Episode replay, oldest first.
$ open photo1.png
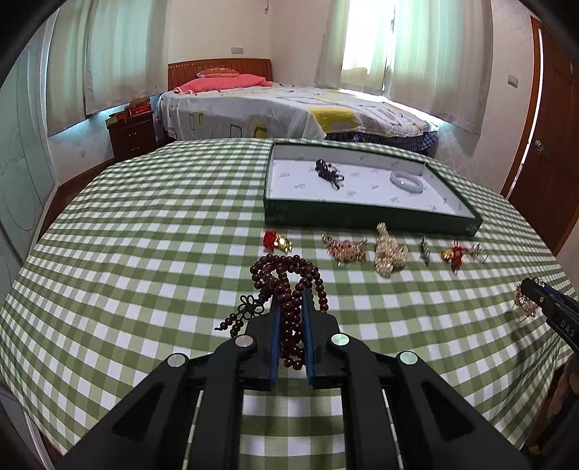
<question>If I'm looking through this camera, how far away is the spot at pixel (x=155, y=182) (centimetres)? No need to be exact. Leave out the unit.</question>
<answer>33</answer>
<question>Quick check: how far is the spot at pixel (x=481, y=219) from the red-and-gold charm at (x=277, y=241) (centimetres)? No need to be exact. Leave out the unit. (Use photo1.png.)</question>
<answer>32</answer>
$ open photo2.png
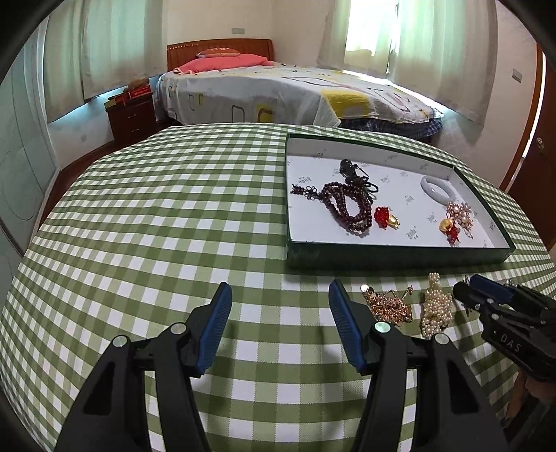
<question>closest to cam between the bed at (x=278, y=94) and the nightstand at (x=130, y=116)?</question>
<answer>bed</answer>
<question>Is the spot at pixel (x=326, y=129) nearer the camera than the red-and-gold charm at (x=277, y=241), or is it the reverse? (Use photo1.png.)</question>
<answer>red-and-gold charm at (x=277, y=241)</answer>
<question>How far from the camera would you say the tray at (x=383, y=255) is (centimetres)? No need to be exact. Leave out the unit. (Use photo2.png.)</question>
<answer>16</answer>
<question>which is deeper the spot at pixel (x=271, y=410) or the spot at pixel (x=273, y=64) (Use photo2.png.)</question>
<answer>spot at pixel (x=273, y=64)</answer>
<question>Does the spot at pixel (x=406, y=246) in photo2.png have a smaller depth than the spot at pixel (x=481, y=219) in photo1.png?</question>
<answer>Yes.</answer>
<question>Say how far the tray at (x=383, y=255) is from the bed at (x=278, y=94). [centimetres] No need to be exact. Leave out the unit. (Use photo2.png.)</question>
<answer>61</answer>
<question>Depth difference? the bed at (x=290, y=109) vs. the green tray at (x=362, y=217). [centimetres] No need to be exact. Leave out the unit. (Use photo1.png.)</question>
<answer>37</answer>
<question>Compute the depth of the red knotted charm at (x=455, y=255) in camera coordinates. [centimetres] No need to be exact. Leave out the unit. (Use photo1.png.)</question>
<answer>22</answer>
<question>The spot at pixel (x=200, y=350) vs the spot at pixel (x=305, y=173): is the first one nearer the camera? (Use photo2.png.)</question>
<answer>Yes.</answer>
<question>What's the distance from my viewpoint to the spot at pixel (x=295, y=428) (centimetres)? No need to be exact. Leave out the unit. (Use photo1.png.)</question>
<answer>10</answer>
